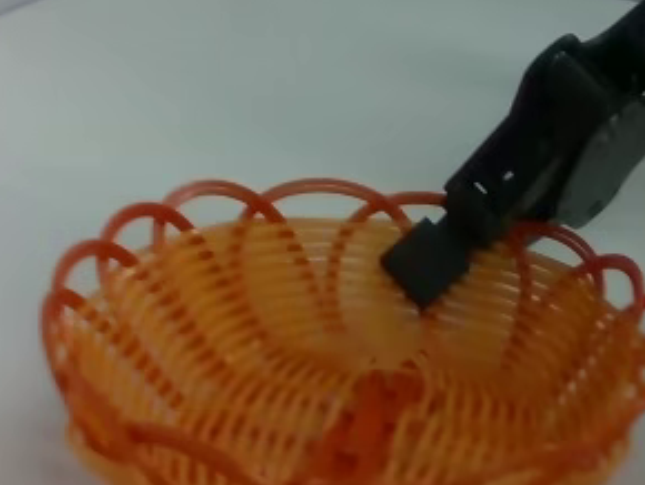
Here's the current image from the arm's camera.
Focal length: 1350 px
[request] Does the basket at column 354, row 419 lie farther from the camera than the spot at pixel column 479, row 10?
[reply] No
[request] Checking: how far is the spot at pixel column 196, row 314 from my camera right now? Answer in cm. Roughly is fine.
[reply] About 34 cm.
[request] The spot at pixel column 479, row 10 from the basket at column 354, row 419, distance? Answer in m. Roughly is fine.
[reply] About 0.42 m.
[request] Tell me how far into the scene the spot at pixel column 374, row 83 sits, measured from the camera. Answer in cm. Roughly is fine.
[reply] 59 cm or so.
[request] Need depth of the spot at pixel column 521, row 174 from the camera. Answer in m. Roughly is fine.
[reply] Depth: 0.34 m.
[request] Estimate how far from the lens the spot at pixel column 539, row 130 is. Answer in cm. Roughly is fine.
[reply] 34 cm or so.
